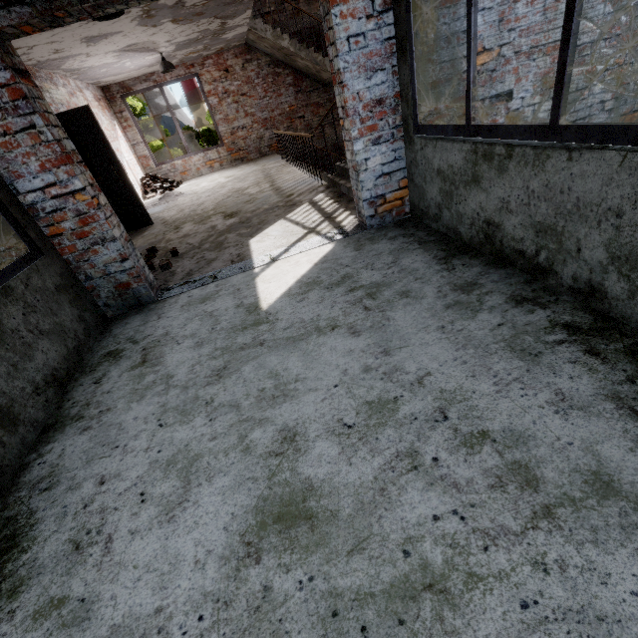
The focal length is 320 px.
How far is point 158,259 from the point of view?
15.0ft

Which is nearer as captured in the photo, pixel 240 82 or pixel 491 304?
pixel 491 304

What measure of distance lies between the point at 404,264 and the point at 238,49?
11.7m

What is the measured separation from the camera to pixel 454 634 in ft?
2.99

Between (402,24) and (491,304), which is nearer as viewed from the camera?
(491,304)

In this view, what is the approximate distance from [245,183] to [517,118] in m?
6.26

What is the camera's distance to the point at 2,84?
230cm

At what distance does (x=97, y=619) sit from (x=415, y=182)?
12.1 feet

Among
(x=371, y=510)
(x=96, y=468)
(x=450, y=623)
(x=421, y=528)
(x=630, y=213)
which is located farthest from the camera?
(x=96, y=468)

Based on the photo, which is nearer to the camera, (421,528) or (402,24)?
(421,528)

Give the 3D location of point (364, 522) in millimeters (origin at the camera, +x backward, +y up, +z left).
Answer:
(-1199, -766, -171)

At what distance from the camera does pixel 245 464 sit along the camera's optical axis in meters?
1.53

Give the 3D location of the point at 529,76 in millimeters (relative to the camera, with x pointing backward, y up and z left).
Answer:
(-3135, 2385, -2072)

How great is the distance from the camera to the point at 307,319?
2404 mm

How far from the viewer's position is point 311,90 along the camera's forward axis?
1137cm

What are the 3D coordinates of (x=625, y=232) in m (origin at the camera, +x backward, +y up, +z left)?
(-1.50, 0.41, -1.44)

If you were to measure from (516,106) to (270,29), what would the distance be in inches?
326

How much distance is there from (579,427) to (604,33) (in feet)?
13.4

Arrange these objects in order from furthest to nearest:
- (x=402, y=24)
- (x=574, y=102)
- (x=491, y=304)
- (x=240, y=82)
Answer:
(x=240, y=82), (x=574, y=102), (x=402, y=24), (x=491, y=304)

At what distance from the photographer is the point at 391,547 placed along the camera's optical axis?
112 centimetres

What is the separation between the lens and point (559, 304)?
188cm

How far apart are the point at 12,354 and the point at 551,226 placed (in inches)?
137

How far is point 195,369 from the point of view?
88.3 inches
